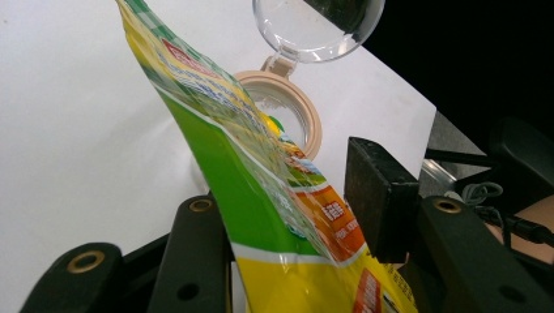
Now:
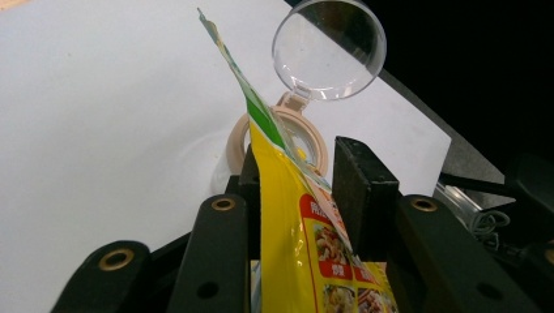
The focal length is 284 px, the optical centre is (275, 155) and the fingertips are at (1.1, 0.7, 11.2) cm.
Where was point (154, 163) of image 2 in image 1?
[124, 146]
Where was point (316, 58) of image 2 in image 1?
[304, 11]
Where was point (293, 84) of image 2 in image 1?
[278, 44]
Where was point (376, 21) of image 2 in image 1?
out of view
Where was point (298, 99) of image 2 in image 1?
[285, 63]
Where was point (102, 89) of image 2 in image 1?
[53, 61]
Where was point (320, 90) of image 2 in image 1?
[310, 50]
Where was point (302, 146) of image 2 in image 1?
[290, 117]
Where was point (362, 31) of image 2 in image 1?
out of view
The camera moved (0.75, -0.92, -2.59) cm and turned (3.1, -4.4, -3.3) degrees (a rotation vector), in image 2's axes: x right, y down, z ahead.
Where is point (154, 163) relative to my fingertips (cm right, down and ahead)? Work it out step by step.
Match in image 1: (124, 146)
Lens distortion: small
With the camera's turn undone = (124, 146) rotated by (-3.1, 4.4, 3.3) degrees = (151, 154)
Shift in y = 154 - 163 = -9 px, too small to triangulate
Depth ≈ 27.3 cm
Right of the camera = (x - centre x) × depth / focal length = (154 - 275) × 27.3 / 284 = -11.6 cm
Down from the camera = (y - centre y) × depth / focal length = (163 - 155) × 27.3 / 284 = 0.8 cm
Offset = (right, down, depth) - fingertips = (-11.6, 0.8, 27.3) - (1.1, 0.7, 11.2) = (-12.7, 0.1, 16.1) cm
Between the fingers? no
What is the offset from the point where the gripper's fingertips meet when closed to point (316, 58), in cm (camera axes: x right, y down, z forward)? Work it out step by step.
Match in image 1: (304, 11)
Lens distortion: small
With the camera's turn undone = (304, 11) rotated by (-3.1, 4.4, 3.3) degrees = (333, 31)
Shift in y = 31 - 58 = -27 px
Pixels from centre = 31 - 155 = -124 px
Depth = (focal length × move down - pixels from centre × move ahead) / shift = (284 × (-0.92) - (-124) × (-2.59)) / (-27) = (-261.28 - 321.16) / (-27) = -582.44 / (-27) = 21.6 cm
Right of the camera = (x - centre x) × depth / focal length = (316 - 275) × 21.6 / 284 = 3.1 cm
Down from the camera = (y - centre y) × depth / focal length = (58 - 155) × 21.6 / 284 = -7.4 cm
Offset = (right, down, depth) - fingertips = (3.1, -7.4, 21.6) - (1.1, 0.7, 11.2) = (2.0, -8.1, 10.4) cm
Between the fingers? no
